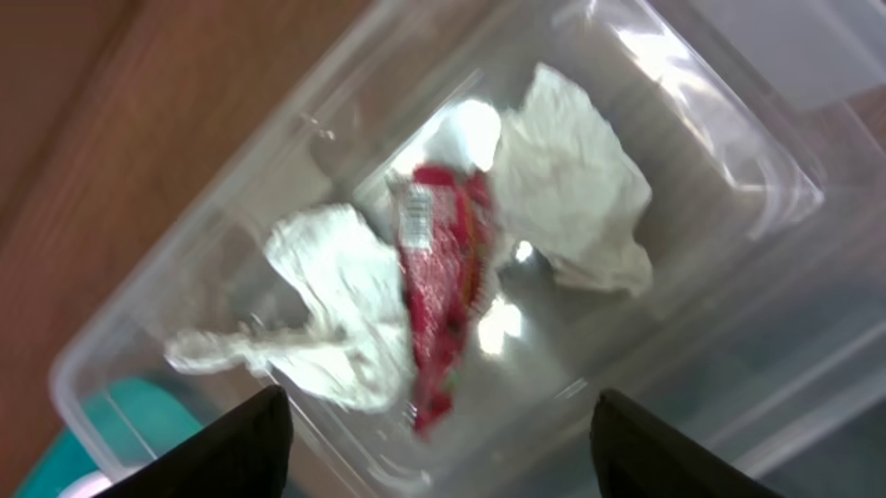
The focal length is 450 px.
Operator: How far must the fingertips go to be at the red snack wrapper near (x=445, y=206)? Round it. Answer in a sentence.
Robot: The gap is 14cm.
